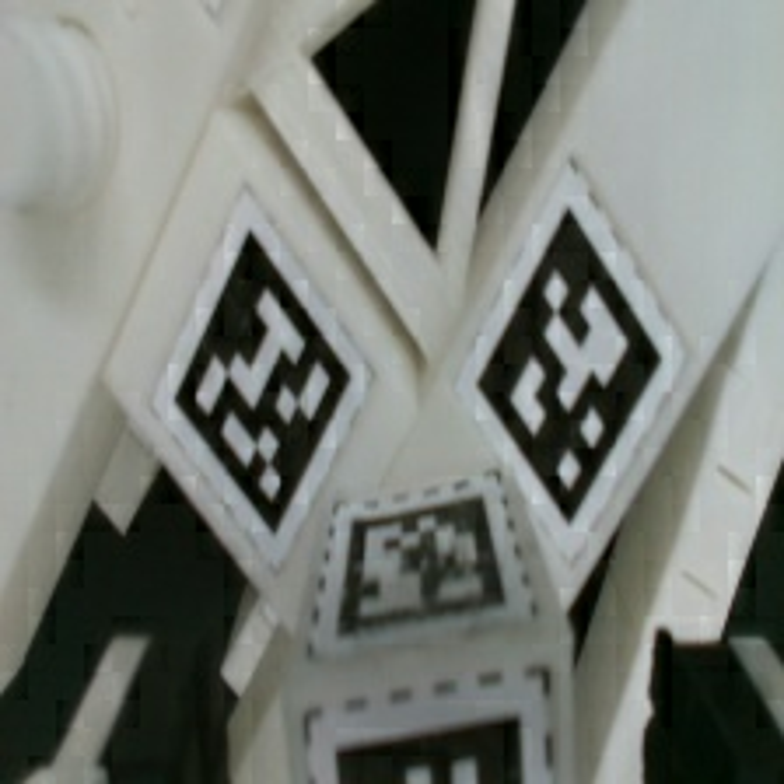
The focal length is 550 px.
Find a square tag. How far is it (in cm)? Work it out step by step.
Position in the image: (425, 561)
Opposite edges: (322, 580), (515, 545)
Apparent size = √((515 - 322)² + (580 - 545)²) = 196 px
Physical size ≈ 2.4 cm
Depth = focal length × physical size / apparent size = 550 × 2.4 / 196 = 6.7 cm
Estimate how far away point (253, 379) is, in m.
0.09
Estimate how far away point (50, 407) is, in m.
0.09
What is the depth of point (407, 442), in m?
0.09
